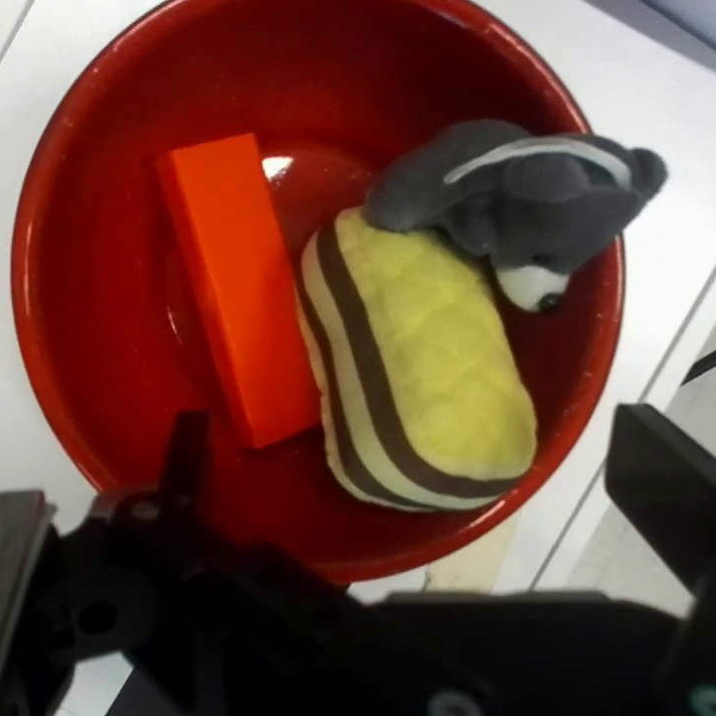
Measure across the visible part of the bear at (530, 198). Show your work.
Real span ≈ 5.2 cm
Edge pixels: (427, 142), (611, 243)
Span in pixels = sqrt((611 - 427)^2 + (243 - 142)^2) = 210 px
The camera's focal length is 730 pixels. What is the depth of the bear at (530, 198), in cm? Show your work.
Distance from the camera = focal length * real span / span in pixels = 730 * 5.2 / 210 = 18.1 cm
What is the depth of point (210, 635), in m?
0.10
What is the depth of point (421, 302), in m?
0.19
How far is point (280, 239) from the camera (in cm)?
22.7
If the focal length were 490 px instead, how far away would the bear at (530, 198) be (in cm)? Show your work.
Distance from the camera = focal length * real span / span in pixels = 490 * 5.2 / 210 = 12.1 cm
